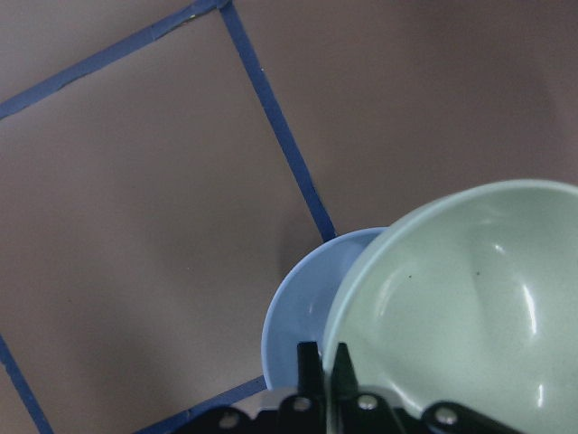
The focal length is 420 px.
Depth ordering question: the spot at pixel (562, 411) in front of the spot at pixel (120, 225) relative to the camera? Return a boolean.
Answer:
True
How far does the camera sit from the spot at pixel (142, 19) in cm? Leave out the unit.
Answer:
26.9
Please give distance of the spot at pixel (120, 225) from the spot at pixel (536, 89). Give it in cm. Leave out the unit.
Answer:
28.4
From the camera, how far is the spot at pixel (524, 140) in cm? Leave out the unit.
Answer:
26.7
